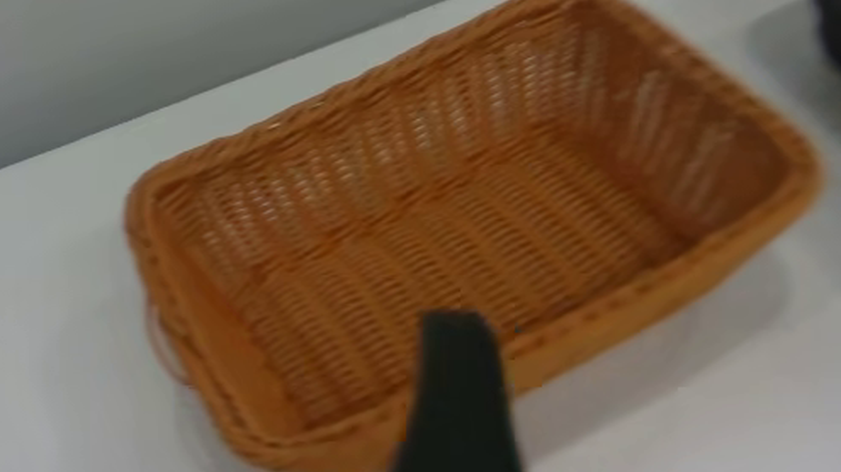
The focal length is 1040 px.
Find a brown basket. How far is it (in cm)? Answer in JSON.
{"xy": [553, 172], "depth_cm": 59.4}
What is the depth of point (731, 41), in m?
0.647
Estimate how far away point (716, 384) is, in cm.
49.4
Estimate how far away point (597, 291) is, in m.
0.536
